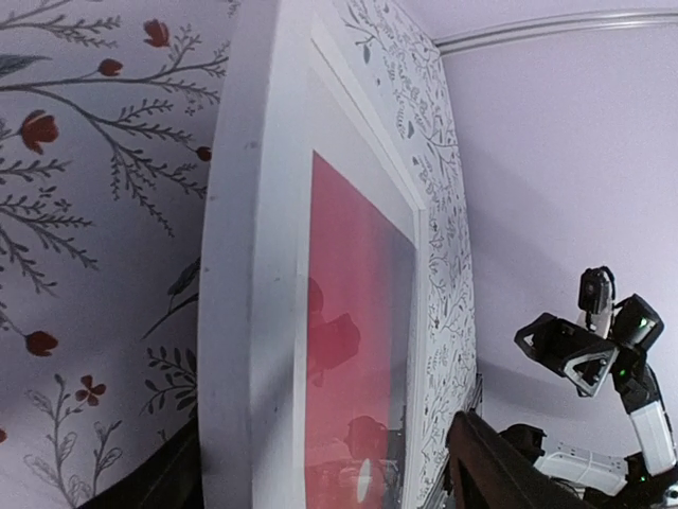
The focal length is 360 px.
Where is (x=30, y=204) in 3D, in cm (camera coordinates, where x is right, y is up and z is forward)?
(-10.4, 1.5, 9.2)

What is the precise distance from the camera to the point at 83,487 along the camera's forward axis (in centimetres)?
9.4

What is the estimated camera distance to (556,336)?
1.373ft

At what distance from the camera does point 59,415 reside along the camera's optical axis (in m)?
0.094

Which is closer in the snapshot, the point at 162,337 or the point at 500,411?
the point at 162,337

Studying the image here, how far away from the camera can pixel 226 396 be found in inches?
3.08

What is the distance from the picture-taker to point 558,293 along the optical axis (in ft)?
2.093

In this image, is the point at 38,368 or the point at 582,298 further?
the point at 582,298

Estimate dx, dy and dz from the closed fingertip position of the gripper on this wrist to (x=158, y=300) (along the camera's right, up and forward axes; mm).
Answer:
(-74, 31, 43)

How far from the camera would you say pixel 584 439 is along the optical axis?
2.073 feet

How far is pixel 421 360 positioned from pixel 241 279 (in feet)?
1.183

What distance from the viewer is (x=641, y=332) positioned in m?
0.358

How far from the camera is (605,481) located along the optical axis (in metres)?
0.420

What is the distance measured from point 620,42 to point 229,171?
80.0cm

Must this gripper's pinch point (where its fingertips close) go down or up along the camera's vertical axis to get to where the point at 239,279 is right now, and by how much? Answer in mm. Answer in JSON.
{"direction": "up", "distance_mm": 45}

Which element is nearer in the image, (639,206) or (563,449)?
(563,449)

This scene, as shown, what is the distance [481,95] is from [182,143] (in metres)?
0.672

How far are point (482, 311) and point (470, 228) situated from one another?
7.10 inches

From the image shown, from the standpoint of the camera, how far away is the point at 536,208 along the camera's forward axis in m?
0.637

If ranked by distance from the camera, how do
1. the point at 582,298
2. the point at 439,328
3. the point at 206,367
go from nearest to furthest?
the point at 206,367, the point at 582,298, the point at 439,328

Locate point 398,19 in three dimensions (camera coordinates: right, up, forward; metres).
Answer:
(0.088, 0.319, 0.428)

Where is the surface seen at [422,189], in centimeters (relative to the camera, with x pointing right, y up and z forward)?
(10.6, 7.4, 42.9)

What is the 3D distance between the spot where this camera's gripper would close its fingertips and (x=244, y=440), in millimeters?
29

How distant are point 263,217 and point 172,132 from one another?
0.298 ft

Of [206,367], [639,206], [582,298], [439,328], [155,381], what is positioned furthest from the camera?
[639,206]

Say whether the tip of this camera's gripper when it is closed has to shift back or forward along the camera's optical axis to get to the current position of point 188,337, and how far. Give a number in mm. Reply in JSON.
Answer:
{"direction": "forward", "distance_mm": 54}

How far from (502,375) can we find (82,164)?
2.755 ft
